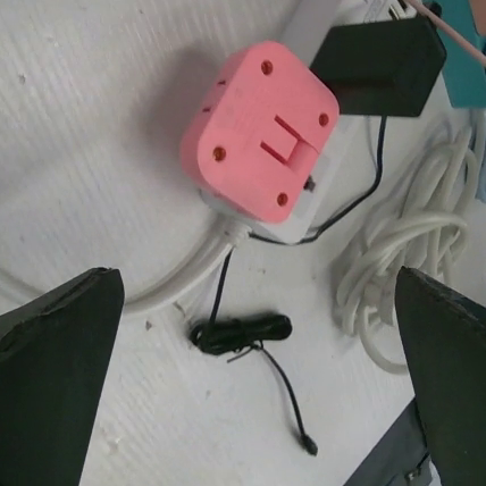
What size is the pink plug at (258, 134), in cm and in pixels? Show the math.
Actual span ≈ 6.4 cm
Opposite edges: (224, 198), (299, 60)
Span in the image = √((299 − 224)² + (198 − 60)²) = 157 px
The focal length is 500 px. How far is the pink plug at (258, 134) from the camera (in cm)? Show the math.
Depth = focal length × actual span ÷ span in the image = 500 × 6.4 ÷ 157 = 20.4 cm
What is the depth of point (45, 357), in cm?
9.9
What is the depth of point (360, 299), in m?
0.309
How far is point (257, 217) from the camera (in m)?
0.200
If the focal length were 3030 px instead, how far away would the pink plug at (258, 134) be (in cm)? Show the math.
Depth = focal length × actual span ÷ span in the image = 3030 × 6.4 ÷ 157 = 123.5 cm
